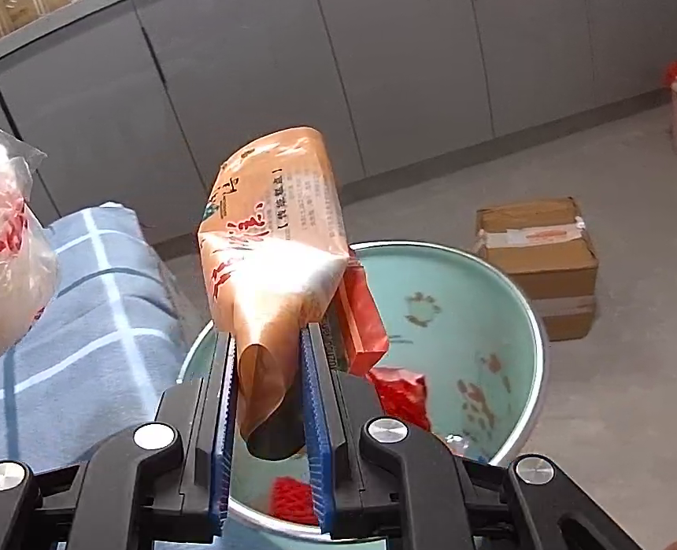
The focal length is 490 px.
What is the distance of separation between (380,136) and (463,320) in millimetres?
995

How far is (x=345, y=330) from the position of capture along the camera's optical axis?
0.459ft

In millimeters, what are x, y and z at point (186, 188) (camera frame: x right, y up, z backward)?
(-400, 226, -1224)

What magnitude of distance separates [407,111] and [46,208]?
40.41 inches

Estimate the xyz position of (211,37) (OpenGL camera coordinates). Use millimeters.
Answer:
(-287, 556, -1015)

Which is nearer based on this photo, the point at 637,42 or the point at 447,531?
the point at 447,531

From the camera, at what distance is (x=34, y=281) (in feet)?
0.491

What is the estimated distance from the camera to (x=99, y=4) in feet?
2.946

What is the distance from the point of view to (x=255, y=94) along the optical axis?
44.07 inches

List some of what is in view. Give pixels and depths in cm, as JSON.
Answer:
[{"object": "cardboard box", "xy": [540, 256], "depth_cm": 77.7}, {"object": "orange printed snack packet", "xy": [276, 256], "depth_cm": 14.5}, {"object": "pale green round basin", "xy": [504, 335], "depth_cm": 30.0}]

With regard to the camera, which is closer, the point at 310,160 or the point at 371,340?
the point at 371,340

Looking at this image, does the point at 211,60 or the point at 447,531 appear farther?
the point at 211,60

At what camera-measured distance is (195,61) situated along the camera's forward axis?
103.9 centimetres

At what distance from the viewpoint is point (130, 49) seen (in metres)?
0.983

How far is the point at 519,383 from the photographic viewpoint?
0.278 m

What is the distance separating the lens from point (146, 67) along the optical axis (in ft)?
3.341

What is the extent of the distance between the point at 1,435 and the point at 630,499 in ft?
2.452

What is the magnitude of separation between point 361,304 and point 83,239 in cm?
42.9
